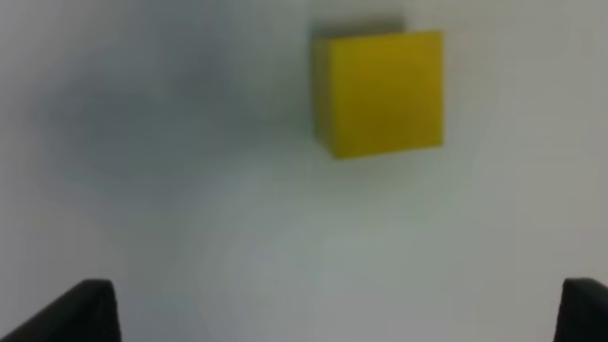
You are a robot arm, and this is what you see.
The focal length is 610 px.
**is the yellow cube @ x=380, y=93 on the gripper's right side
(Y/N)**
Y

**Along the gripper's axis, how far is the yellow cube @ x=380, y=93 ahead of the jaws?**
Approximately 0.083 metres

